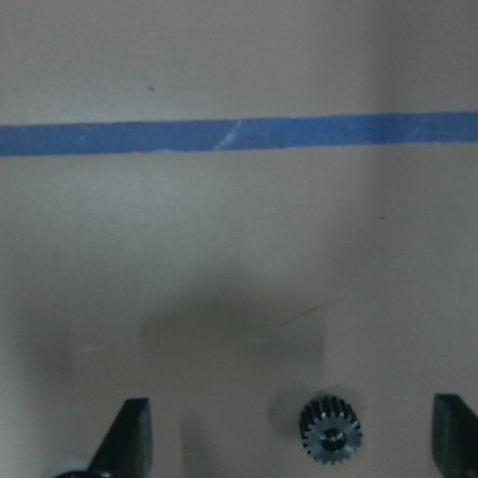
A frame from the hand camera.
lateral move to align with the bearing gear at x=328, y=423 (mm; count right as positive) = 15
